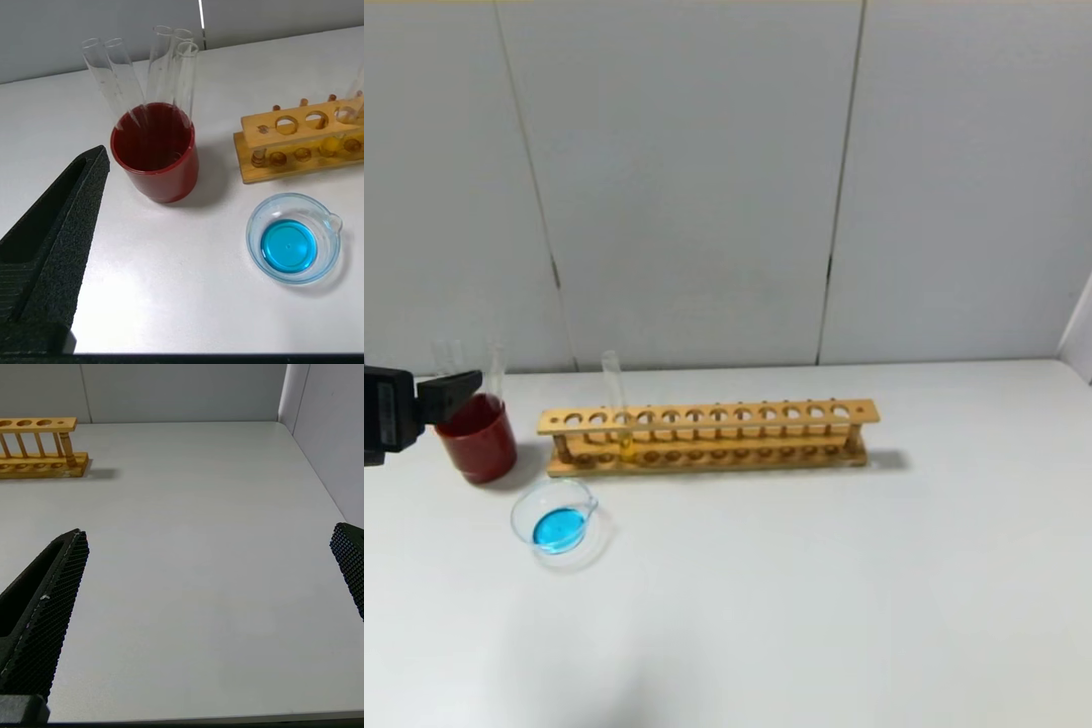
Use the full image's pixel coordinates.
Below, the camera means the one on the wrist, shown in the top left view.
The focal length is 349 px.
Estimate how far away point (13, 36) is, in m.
0.444
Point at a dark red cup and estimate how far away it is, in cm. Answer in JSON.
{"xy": [156, 151], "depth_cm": 39.6}
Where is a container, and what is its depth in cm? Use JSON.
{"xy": [294, 238], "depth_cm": 37.2}
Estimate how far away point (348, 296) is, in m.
0.343
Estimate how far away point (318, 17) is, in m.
0.498
